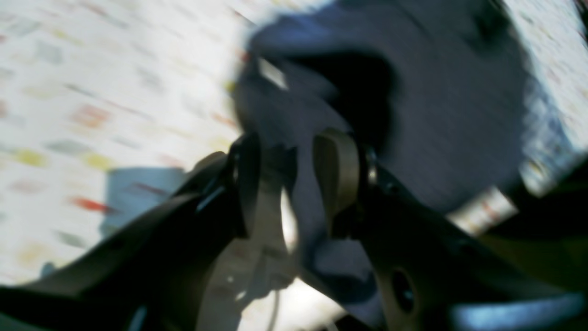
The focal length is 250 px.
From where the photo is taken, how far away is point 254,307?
0.162m

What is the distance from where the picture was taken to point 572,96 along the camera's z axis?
0.292 metres

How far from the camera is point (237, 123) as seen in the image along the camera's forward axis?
184mm

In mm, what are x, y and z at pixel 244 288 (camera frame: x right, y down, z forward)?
(-35, 78, 160)

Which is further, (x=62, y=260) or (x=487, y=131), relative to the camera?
(x=487, y=131)

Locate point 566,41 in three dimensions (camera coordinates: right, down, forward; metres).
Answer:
(0.344, -0.163, 0.312)

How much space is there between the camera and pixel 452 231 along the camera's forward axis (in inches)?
2.43

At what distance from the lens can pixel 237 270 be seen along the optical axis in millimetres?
160

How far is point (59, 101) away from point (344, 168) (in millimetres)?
190

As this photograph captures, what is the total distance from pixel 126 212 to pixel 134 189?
1.5 cm

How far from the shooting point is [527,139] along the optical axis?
9.77 inches

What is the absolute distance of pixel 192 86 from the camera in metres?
0.182

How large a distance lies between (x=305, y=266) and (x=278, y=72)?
0.145 m

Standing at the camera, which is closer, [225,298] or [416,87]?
[225,298]

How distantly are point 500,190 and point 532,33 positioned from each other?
0.714 feet

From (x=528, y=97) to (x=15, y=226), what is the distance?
0.436 metres

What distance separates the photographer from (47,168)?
0.150 metres

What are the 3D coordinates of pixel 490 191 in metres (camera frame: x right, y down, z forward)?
(0.173, 0.021, 0.224)

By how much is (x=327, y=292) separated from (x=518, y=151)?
0.232m

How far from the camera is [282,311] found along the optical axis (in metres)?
0.166

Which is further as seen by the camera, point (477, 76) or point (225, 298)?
point (477, 76)
